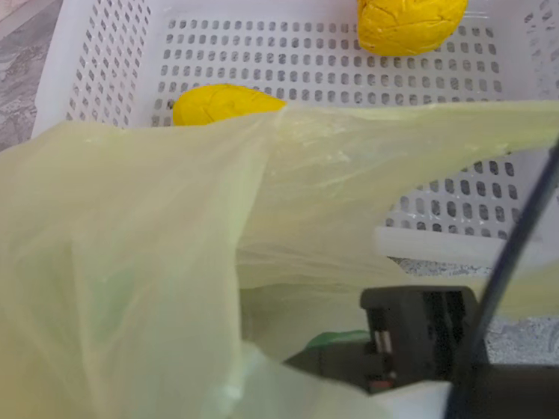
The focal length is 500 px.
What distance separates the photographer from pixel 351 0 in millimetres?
435

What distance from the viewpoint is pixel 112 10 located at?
1.148 feet

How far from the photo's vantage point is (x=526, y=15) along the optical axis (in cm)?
43.0

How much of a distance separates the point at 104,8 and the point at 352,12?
0.206m

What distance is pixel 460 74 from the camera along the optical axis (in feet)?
1.410

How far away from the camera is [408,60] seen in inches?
16.99

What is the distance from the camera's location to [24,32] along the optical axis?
0.421 metres

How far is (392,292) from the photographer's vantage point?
6.70 inches

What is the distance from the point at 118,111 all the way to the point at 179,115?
0.163ft

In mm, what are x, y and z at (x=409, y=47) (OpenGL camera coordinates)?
(88, 111, -401)

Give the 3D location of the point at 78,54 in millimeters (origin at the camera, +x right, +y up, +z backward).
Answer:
(-130, 94, -303)

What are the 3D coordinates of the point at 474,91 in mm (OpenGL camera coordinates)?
(135, 83, -425)

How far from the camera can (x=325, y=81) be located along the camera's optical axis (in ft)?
1.374

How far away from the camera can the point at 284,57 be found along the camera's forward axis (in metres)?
0.424
